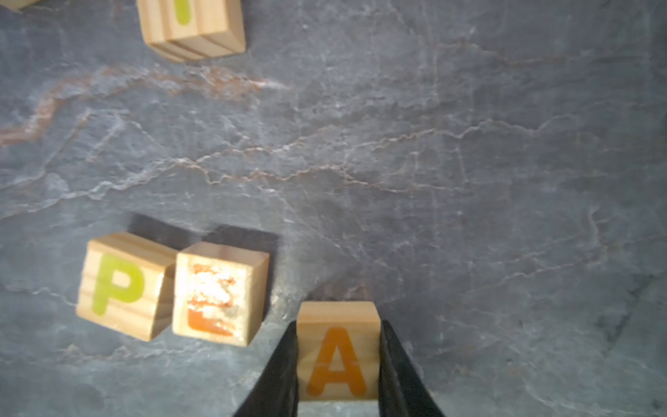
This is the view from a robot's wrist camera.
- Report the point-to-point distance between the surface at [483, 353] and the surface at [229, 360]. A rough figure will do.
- approximately 4 inches
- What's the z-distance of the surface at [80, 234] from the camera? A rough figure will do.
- approximately 4 inches
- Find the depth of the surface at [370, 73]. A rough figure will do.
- approximately 3 inches
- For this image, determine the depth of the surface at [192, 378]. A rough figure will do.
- approximately 4 inches
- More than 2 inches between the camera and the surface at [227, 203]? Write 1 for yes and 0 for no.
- 1
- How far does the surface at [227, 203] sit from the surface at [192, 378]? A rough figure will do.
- approximately 3 inches
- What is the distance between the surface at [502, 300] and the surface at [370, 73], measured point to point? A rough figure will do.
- approximately 4 inches
